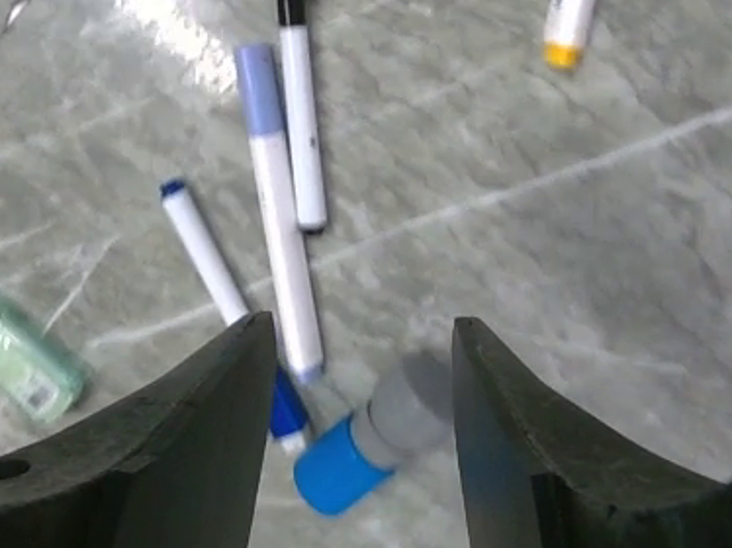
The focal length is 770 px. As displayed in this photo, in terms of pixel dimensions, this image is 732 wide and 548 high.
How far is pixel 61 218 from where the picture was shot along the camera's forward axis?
0.951 ft

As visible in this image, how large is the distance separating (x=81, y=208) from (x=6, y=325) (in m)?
0.056

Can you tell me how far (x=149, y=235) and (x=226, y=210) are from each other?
0.032 metres

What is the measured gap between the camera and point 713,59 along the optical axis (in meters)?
0.238

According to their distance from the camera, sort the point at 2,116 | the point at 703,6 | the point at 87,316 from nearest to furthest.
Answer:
1. the point at 703,6
2. the point at 2,116
3. the point at 87,316

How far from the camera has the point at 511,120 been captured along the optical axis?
0.253 metres

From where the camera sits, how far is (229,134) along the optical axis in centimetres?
26.9

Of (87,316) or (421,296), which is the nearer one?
(421,296)

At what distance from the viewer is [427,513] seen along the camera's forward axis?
0.312 metres

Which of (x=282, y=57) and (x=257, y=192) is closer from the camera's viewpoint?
(x=282, y=57)

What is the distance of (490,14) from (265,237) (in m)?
0.110

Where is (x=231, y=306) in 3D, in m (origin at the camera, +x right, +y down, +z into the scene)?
(-0.049, 0.012, 0.283)

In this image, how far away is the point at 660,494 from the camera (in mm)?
68

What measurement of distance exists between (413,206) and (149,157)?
9.6 cm

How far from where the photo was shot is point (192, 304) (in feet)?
0.966

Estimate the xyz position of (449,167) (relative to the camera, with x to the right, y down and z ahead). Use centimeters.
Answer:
(2.9, -3.7, 26.2)

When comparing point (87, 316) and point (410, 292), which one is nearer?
point (410, 292)

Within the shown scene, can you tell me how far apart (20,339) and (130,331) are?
0.042 m

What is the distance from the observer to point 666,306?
0.880 feet

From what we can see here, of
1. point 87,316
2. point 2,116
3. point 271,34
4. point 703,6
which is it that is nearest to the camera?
point 703,6

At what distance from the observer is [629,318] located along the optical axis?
27.2 centimetres

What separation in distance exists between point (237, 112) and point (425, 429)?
12.7cm

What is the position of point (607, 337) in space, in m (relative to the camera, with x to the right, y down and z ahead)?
(0.087, 0.023, 0.275)
